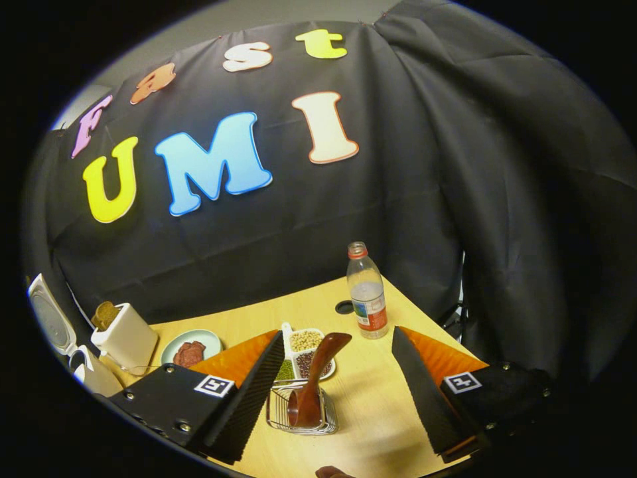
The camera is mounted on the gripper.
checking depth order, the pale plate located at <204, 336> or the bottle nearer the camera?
the bottle
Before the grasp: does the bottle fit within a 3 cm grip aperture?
no
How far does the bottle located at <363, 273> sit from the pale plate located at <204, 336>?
45.1 cm
